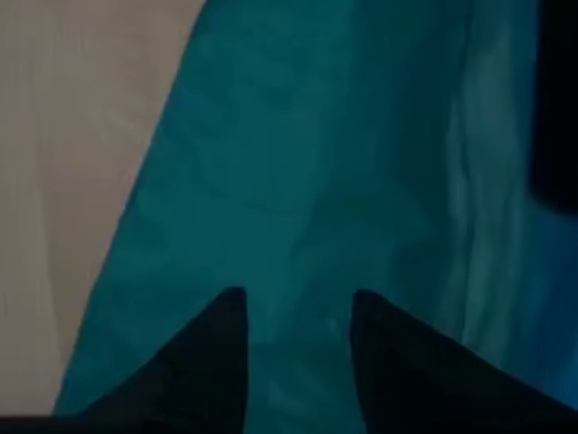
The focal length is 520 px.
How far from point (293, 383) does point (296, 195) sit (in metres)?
0.070

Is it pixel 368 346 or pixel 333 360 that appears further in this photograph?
pixel 333 360

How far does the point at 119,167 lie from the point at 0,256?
50 mm

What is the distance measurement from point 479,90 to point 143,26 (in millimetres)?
141

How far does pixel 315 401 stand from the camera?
0.175 m

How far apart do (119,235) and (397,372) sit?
12.8 centimetres

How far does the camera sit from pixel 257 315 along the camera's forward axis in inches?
7.19

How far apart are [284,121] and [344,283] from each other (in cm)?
6.9

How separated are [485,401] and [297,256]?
0.434 ft

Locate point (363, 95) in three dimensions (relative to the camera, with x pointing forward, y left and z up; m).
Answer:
(0.220, -0.031, 0.051)

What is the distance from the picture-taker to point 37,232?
17.2cm

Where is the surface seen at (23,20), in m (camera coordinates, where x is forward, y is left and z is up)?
(0.195, 0.104, 0.077)

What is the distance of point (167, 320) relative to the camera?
0.176 metres

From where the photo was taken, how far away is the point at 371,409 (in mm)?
89

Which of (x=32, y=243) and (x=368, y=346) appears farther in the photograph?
(x=32, y=243)

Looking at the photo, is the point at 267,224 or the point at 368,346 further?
the point at 267,224

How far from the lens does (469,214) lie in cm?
20.9

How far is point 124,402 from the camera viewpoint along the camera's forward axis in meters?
0.060

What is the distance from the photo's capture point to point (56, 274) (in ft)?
0.558

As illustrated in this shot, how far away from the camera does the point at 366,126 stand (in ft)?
0.710

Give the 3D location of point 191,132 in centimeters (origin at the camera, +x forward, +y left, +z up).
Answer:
(19.9, 3.8, 3.3)
